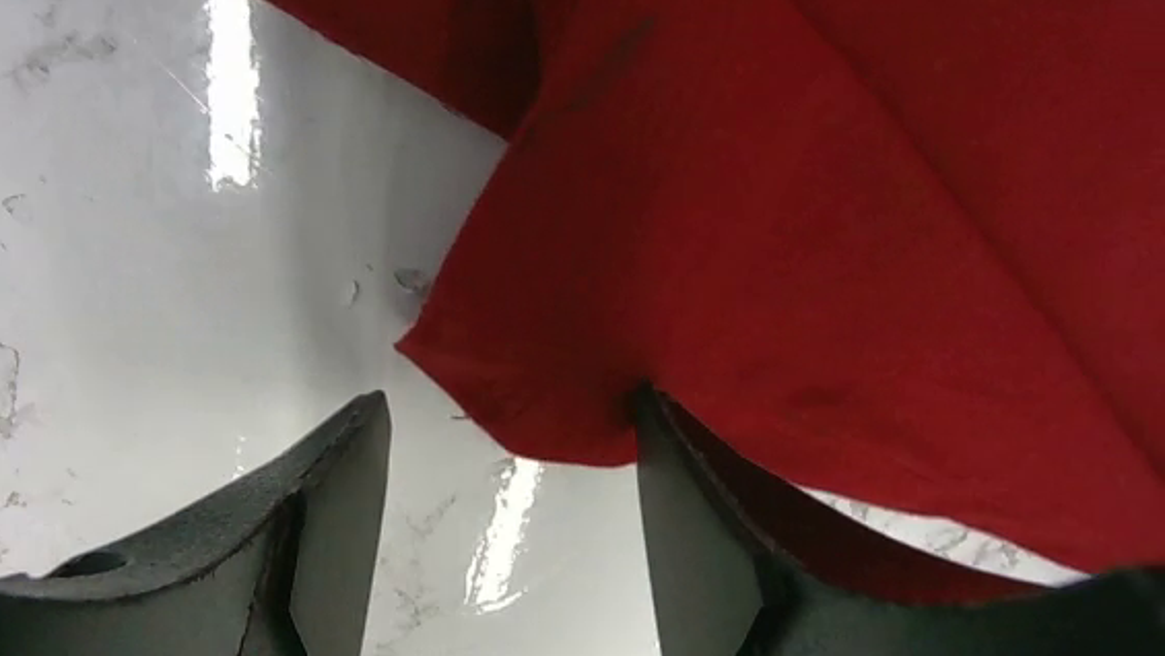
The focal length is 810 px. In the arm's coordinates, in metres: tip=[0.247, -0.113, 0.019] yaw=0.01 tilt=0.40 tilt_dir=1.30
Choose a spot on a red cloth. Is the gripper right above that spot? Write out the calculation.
Red cloth: at (819, 73)
Going straight down, the gripper lands at: (504, 398)
Error right in the image: about 0.052 m
Error up in the image: about 0.058 m
Image right, in the arm's axes = (cos(yaw), sin(yaw)) = (cos(0.01), sin(0.01)) = (1.000, 0.010)
Image up, in the arm's axes = (-sin(yaw), cos(yaw)) = (-0.010, 1.000)
Move = error right * image right + error up * image up = 0.052 * (1.000, 0.010) + 0.058 * (-0.010, 1.000) = (0.051, 0.059) m
Target = tip + move = (0.247, -0.113) + (0.051, 0.059) = (0.298, -0.054) m
Length of the move = sqrt(0.051^2 + 0.059^2) = 0.078 m
Lined up (within 0.02 m)? 0.078 >= 0.02, so no
